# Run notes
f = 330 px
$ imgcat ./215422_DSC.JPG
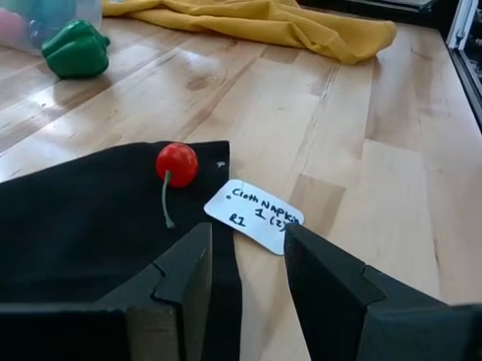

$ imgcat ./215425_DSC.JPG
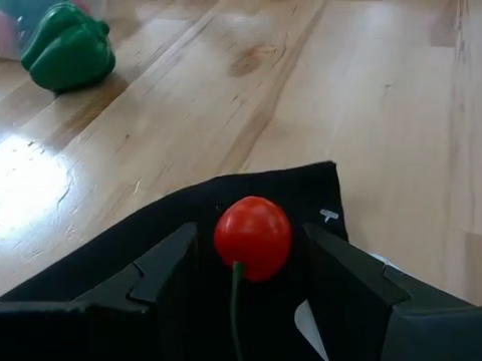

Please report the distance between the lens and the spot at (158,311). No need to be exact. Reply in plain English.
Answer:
60 mm, roughly.
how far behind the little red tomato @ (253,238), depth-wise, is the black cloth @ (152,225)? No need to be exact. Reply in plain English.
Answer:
24 mm behind.
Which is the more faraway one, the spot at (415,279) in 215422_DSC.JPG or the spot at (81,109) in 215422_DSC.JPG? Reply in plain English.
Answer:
The spot at (81,109) in 215422_DSC.JPG is more distant.
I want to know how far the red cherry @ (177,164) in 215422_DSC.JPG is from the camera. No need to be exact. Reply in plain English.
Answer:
182 mm from the camera.
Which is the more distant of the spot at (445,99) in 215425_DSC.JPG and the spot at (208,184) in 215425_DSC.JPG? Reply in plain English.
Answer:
The farther one is the spot at (445,99) in 215425_DSC.JPG.
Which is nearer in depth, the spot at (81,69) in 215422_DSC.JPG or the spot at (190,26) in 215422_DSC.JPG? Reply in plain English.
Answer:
The nearer one is the spot at (81,69) in 215422_DSC.JPG.
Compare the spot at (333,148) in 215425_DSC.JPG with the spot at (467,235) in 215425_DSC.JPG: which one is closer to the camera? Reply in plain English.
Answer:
Closer: the spot at (467,235) in 215425_DSC.JPG
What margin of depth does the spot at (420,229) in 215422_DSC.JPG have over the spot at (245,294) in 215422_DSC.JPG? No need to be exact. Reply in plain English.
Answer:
My estimate is 44 mm.
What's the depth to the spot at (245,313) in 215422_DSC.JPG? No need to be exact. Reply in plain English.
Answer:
The spot at (245,313) in 215422_DSC.JPG sits about 137 mm away.
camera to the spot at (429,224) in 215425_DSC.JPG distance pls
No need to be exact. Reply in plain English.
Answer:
113 mm from the camera.
